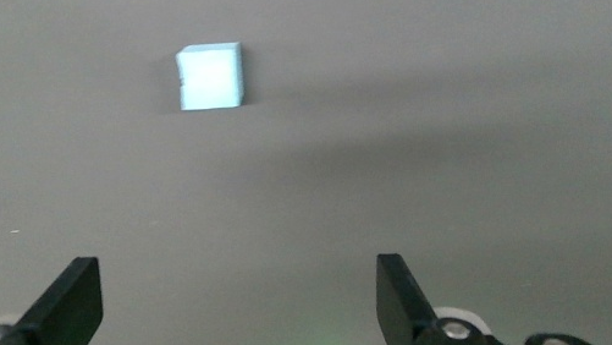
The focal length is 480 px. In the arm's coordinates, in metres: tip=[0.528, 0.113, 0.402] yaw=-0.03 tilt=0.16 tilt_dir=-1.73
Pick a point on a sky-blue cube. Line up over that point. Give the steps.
Sky-blue cube: at (210, 67)
Going straight down, the gripper lands at: (267, 75)
Gap right in the image ≈ -0.058 m
Gap up in the image ≈ 0.020 m
Image right, in the arm's axes = (cos(yaw), sin(yaw)) = (cos(-0.03), sin(-0.03)) = (1.000, -0.030)
Image up, in the arm's axes = (-sin(yaw), cos(yaw)) = (0.030, 1.000)
Move = gap right × image right + gap up × image up = -0.058 × (1.000, -0.030) + 0.020 × (0.030, 1.000) = (-0.057, 0.022) m
Target = tip + move = (0.528, 0.113) + (-0.057, 0.022) = (0.471, 0.135) m
Length of the move = √((-0.057)² + 0.022²) = 0.061 m
Lined up already (within 0.02 m)? 0.061 ≥ 0.02, so no
